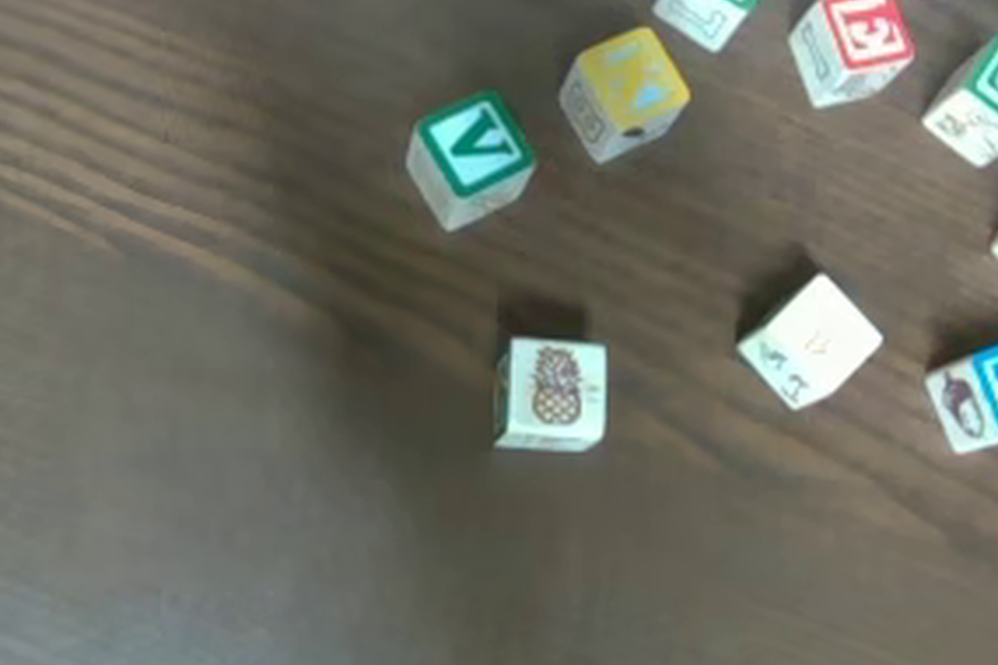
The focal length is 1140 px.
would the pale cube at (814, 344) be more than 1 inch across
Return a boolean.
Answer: true
